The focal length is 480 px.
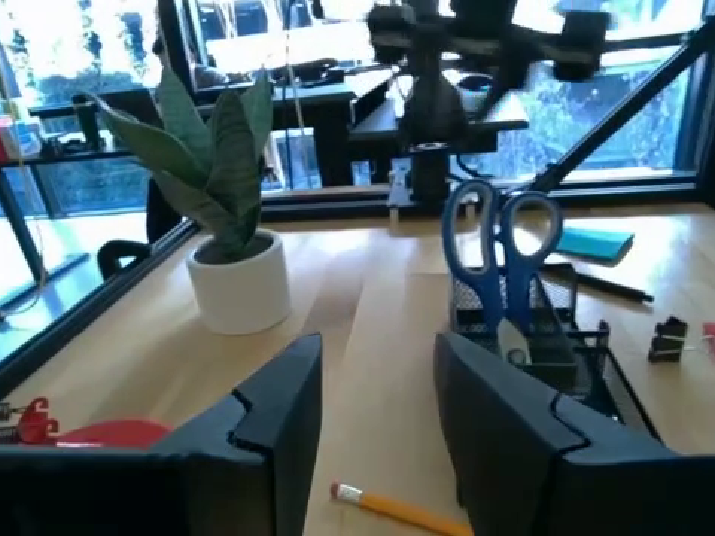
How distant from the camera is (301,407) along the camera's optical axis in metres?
0.075

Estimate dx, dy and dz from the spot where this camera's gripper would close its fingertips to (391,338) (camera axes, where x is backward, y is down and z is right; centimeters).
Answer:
(-32.5, 4.3, 2.4)

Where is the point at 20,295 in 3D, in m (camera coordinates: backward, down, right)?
(-2.529, 0.151, -1.843)

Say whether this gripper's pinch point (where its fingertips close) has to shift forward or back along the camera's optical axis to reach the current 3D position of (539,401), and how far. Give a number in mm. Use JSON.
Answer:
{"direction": "back", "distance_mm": 36}

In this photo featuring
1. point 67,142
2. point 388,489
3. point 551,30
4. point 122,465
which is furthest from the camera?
point 67,142

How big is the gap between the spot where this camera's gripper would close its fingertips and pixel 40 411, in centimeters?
21.1

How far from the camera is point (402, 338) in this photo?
433 millimetres

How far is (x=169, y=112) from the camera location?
419 millimetres

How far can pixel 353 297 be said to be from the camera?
511mm

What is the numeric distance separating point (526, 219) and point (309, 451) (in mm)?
622

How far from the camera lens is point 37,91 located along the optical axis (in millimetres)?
3019

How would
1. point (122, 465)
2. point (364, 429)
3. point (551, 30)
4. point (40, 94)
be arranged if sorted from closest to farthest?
point (122, 465) → point (364, 429) → point (551, 30) → point (40, 94)

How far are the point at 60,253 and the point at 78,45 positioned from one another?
1295mm

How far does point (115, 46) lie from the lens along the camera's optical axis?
2.873m

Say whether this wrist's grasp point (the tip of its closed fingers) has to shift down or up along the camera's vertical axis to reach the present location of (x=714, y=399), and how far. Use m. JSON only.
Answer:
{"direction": "down", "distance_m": 0.069}

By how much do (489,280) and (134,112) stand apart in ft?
7.082

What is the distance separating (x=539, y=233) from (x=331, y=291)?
275 mm

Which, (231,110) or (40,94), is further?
(40,94)

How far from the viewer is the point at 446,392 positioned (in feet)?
0.319

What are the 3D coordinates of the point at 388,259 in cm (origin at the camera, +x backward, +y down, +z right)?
(-58.7, -1.0, 3.6)

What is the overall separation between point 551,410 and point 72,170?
150.05 inches

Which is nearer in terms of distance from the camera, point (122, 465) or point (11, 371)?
point (122, 465)

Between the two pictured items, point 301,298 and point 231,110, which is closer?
point 231,110

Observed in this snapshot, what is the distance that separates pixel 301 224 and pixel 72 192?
3256 millimetres

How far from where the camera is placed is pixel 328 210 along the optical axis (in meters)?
0.731

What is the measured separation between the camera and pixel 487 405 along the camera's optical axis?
0.079 m

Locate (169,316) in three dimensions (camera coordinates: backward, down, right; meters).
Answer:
(-0.507, 0.052, -0.202)
